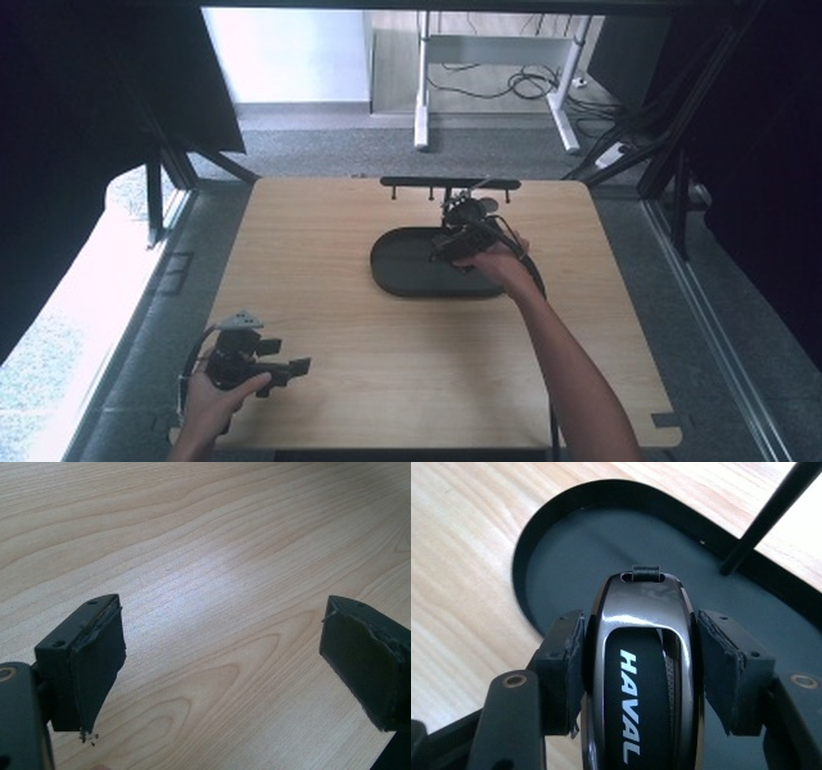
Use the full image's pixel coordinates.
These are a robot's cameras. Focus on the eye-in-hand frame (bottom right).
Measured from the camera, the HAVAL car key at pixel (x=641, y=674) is three inches away.
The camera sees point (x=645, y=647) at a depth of four inches.
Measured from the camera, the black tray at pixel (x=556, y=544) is ten inches away.
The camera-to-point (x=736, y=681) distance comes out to three inches.
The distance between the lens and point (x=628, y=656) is three inches.
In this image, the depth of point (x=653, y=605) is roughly four inches.
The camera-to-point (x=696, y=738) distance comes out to three inches.
